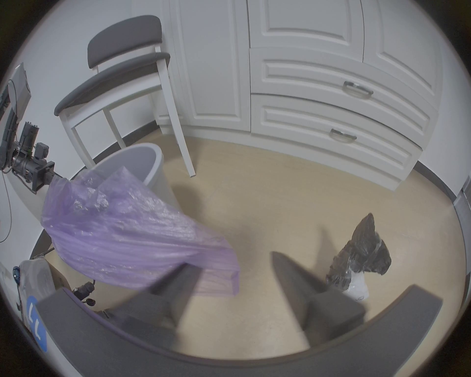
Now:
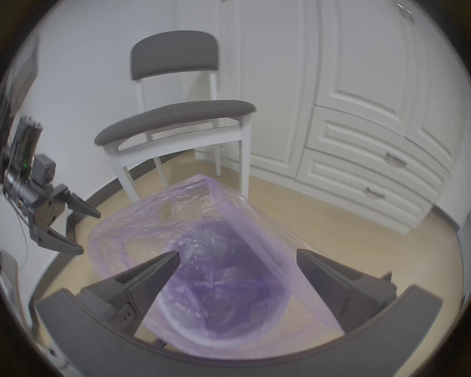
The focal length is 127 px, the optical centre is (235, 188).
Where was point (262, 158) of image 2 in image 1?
[215, 117]
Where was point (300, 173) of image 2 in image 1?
[253, 124]
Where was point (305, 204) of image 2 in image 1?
[264, 157]
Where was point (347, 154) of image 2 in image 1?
[297, 91]
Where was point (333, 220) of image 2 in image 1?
[296, 169]
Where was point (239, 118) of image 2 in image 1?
[155, 65]
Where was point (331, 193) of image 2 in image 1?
[292, 141]
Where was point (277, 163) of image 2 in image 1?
[229, 118]
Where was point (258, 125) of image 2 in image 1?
[205, 84]
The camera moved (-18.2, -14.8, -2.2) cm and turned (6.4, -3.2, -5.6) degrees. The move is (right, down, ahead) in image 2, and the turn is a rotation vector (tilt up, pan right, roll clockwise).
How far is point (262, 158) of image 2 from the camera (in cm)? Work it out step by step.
Match in image 1: (215, 117)
Lens distortion: too large to triangulate
Estimated depth ~ 67.5 cm
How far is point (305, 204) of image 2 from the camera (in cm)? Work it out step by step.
Match in image 1: (264, 157)
Lens distortion: too large to triangulate
Estimated depth ~ 59.7 cm
